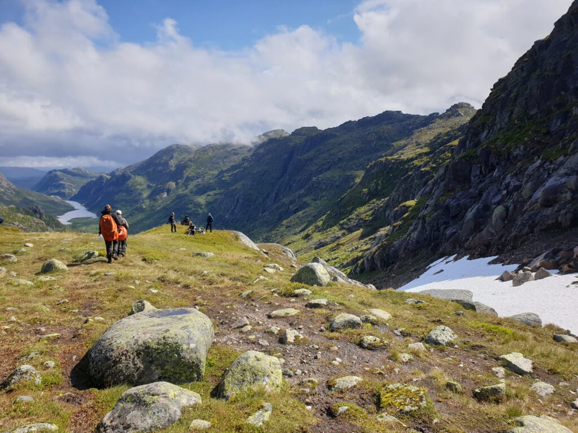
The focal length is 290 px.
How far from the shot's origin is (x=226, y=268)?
26750 millimetres

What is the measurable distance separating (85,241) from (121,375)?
1296 inches

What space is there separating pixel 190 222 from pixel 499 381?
5113 cm

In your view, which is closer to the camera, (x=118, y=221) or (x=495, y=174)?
(x=118, y=221)

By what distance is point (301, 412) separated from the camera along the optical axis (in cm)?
762

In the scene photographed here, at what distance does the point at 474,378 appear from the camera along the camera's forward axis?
33.8 feet

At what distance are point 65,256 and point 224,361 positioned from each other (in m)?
22.9

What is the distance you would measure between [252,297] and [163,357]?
963 cm

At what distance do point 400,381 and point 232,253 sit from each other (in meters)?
30.5

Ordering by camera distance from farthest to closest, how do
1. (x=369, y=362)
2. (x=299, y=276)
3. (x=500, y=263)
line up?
1. (x=500, y=263)
2. (x=299, y=276)
3. (x=369, y=362)

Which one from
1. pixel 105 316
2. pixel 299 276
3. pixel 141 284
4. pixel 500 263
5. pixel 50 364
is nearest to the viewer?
pixel 50 364

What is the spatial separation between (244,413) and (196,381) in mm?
2522

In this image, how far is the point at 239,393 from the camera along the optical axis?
815 centimetres

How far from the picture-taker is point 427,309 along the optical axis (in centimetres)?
1898

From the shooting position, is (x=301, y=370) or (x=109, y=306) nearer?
(x=301, y=370)

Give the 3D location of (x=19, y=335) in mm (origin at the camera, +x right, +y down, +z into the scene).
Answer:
(-9813, 4346, 10641)

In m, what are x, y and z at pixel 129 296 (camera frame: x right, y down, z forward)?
(-8.97, 4.49, 16.44)

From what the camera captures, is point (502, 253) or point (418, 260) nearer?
point (502, 253)

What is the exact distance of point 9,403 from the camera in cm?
705

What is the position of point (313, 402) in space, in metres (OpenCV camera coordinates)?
(0.70, 5.28, 8.30)

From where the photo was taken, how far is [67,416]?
23.1 feet

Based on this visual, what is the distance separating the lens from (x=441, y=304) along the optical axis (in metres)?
21.0

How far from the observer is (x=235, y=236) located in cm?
5484
